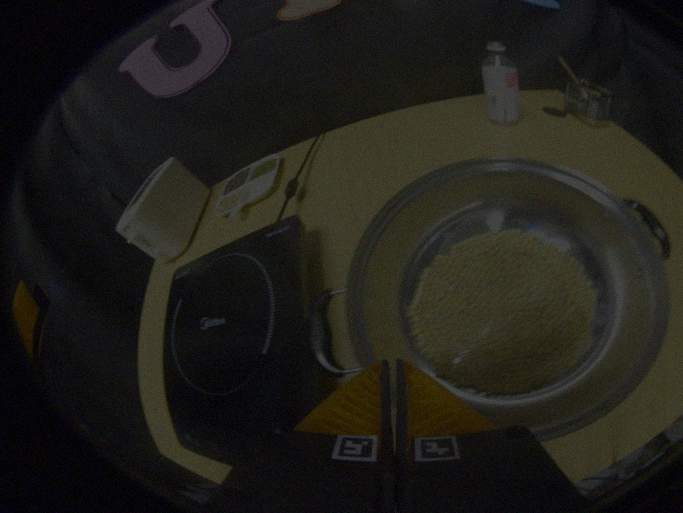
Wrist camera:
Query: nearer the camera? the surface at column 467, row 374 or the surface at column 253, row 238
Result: the surface at column 467, row 374
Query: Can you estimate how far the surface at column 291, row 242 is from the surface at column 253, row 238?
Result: 6.5 cm
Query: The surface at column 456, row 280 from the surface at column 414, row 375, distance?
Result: 14.7 cm
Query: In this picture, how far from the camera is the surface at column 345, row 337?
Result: 26.2 cm
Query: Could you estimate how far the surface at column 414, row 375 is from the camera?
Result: 11.7 cm
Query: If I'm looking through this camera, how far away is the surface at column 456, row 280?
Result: 23.4 cm
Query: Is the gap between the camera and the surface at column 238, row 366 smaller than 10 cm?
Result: no
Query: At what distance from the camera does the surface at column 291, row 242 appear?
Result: 29.7 cm
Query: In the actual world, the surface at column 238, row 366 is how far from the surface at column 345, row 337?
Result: 12.3 cm
